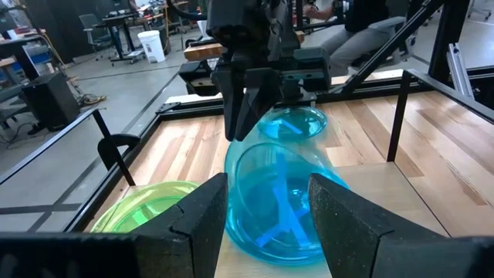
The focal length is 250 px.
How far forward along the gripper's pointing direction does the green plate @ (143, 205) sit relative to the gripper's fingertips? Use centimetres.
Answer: 20.8 cm
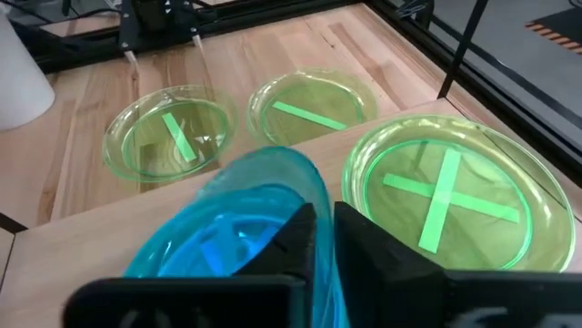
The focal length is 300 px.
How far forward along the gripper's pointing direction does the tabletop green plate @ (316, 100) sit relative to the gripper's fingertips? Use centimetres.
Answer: 29.0 cm
